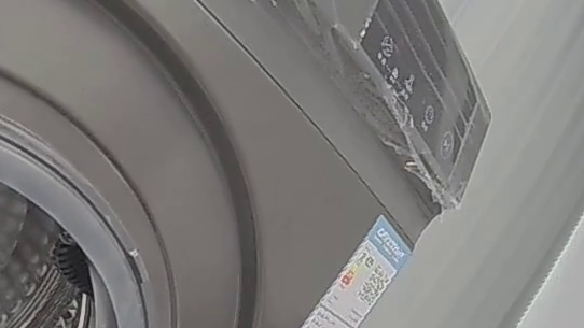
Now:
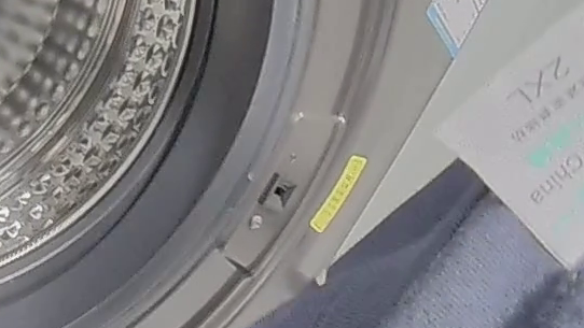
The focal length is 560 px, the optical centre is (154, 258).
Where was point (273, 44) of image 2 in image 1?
out of view
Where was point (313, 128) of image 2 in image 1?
out of view
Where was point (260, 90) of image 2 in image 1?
out of view
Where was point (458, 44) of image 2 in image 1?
out of view
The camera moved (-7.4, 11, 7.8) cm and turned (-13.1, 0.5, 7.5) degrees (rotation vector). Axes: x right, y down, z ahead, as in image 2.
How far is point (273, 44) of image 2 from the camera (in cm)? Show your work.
Match in image 1: out of view, so can't triangulate
Estimated depth ≈ 25.3 cm
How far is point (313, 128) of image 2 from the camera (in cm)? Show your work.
Match in image 1: out of view, so can't triangulate
Estimated depth ≈ 30.7 cm
